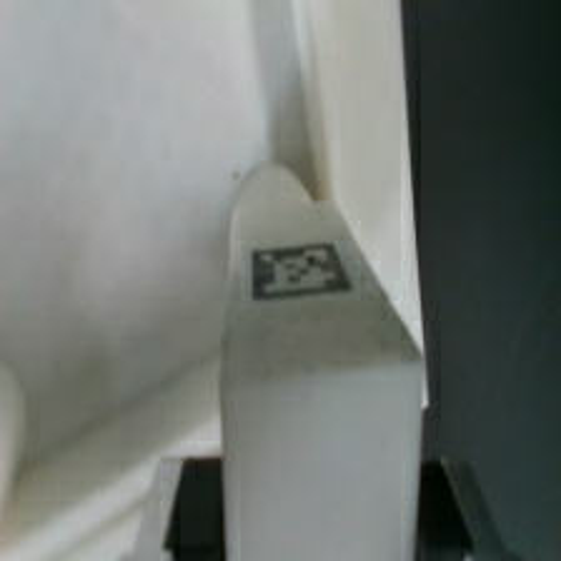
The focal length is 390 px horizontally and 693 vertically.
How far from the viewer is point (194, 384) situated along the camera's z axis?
0.152 m

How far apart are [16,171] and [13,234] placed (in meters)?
0.013

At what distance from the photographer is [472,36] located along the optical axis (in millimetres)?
155

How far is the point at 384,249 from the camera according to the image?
135mm

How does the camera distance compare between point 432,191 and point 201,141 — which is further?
point 432,191

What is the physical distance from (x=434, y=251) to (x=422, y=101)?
0.038 metres

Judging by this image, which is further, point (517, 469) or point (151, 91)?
point (517, 469)

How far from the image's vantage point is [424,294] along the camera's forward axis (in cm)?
17.5

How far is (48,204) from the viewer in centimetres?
13.7

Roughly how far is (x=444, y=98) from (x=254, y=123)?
76 millimetres

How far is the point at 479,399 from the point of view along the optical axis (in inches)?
7.60

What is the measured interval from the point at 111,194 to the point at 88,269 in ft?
0.060

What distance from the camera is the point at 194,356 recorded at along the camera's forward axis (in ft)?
0.518

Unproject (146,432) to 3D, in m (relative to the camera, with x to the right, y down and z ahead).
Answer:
(-0.050, 0.032, 0.145)

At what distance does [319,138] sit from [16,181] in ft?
0.337

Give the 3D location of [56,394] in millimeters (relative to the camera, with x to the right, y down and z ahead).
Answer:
(-87, 25, 151)

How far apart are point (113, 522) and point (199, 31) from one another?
99 mm

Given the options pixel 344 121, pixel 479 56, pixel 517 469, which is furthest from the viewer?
pixel 517 469

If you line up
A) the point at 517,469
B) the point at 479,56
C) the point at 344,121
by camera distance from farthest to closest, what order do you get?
1. the point at 517,469
2. the point at 479,56
3. the point at 344,121

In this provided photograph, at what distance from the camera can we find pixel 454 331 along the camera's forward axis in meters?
0.182

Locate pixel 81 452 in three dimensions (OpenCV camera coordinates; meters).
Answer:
(-0.077, 0.037, 0.150)

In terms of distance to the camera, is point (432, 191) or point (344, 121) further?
point (432, 191)

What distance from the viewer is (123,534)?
13.8cm
